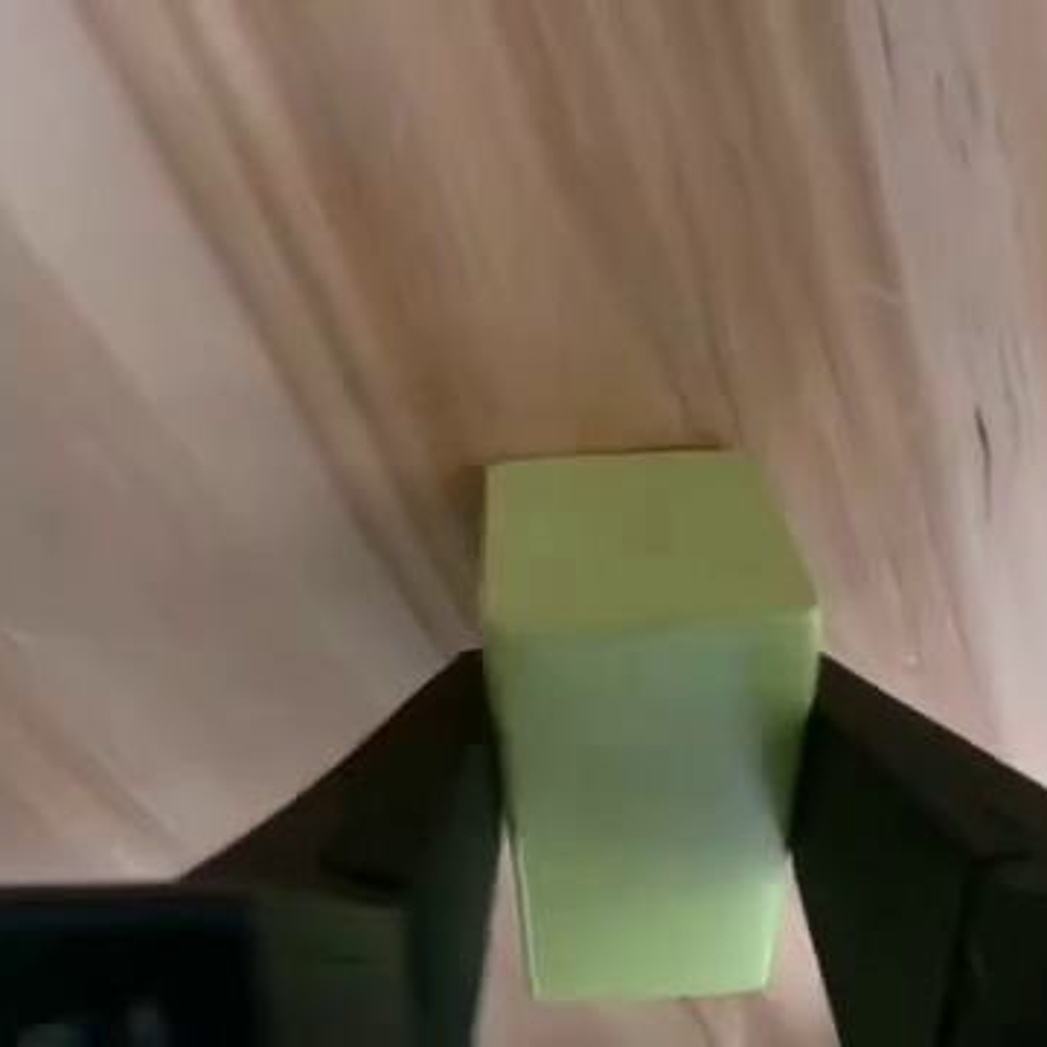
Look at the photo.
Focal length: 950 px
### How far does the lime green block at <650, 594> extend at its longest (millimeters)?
About 61mm

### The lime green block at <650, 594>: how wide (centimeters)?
About 2.8cm

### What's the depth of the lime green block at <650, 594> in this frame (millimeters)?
About 84mm

